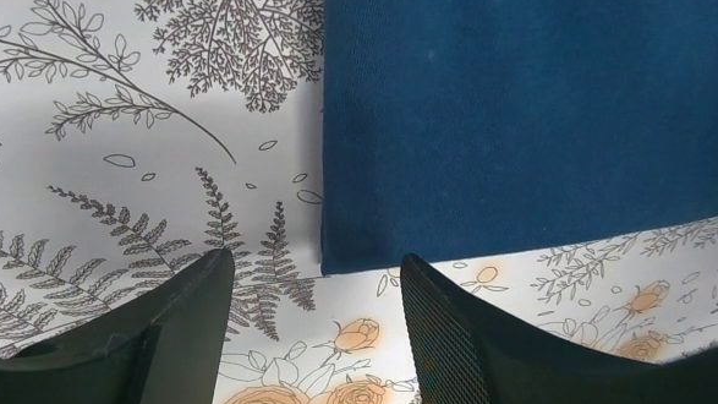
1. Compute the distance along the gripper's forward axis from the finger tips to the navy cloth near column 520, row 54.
0.039 m
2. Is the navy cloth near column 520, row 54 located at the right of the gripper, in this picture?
yep
